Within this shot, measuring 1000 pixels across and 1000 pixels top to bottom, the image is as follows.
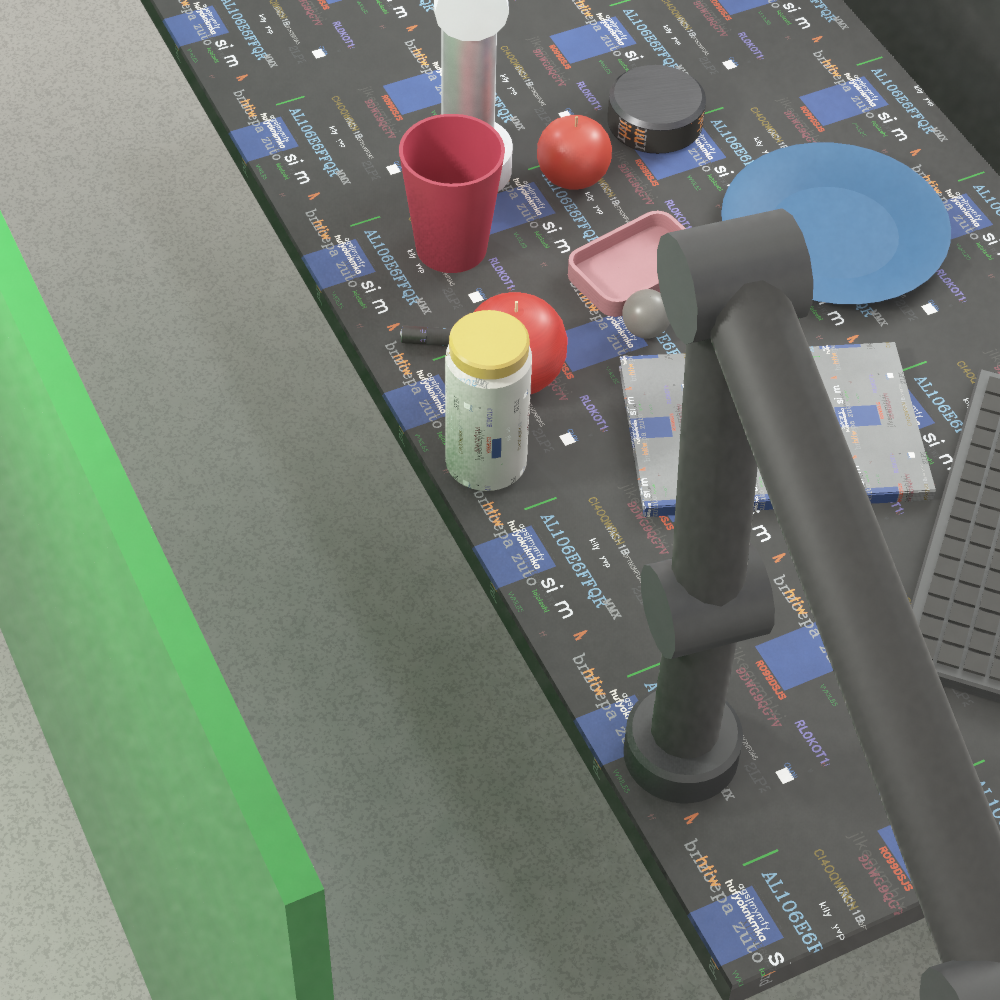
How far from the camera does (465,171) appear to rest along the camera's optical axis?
69.67 inches

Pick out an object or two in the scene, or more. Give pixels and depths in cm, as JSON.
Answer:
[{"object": "battery", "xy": [425, 335], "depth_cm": 171.6}, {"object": "jar", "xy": [487, 400], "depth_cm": 154.5}]

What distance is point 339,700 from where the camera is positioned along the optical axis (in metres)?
2.412

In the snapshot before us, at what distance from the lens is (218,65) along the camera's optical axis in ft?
6.338

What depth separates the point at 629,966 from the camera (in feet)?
7.276

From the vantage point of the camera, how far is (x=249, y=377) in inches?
106.62

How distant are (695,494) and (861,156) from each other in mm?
699

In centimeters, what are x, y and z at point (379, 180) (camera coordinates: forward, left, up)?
(184.4, 10.4, 27.6)

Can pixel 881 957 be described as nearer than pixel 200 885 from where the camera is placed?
No

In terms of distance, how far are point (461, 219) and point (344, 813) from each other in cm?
83.9

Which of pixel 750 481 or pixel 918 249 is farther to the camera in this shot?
pixel 918 249

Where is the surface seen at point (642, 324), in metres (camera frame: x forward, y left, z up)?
(1.709, -0.114, 0.140)

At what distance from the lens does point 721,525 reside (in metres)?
1.264

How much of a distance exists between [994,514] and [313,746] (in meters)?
0.994

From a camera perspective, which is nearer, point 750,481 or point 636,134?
point 750,481

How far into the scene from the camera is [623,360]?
1.705m

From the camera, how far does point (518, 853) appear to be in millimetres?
2297

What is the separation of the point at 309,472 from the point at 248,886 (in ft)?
5.009
